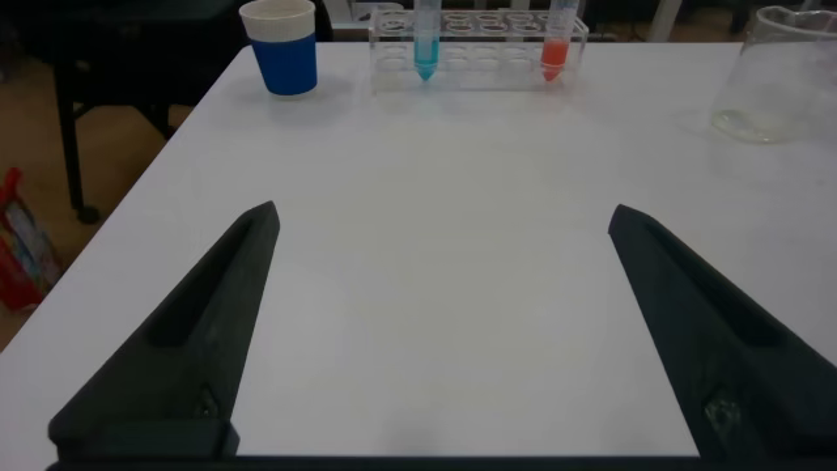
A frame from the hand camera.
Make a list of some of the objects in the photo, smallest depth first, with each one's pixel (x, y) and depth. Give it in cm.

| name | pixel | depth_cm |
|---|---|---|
| glass beaker | [782, 64] | 36.7 |
| blue and white cup | [281, 33] | 42.4 |
| tube with blue liquid | [427, 20] | 44.6 |
| tube with red liquid | [556, 25] | 45.3 |
| clear plastic tube rack | [480, 50] | 58.5 |
| black office chair | [149, 56] | 94.5 |

